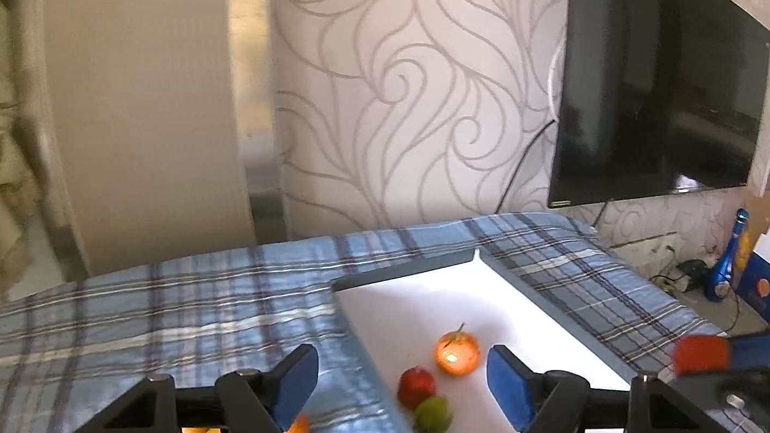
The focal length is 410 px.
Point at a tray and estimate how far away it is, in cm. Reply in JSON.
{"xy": [404, 297], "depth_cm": 41.1}
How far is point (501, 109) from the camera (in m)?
0.66
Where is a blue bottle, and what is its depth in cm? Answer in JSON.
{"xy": [729, 259], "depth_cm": 96.1}
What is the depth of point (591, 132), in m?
0.64
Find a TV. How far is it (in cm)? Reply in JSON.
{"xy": [653, 102], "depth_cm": 65.9}
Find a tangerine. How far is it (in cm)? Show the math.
Location: (456, 353)
Endpoints: (437, 366), (476, 341)
Size in pixels = √((476 − 437)² + (366 − 341)²) = 46 px
Real size ≈ 3.7 cm
Depth = focal length × real size / size in pixels = 410 × 3.7 / 46 = 33.0 cm
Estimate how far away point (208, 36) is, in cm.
41.6
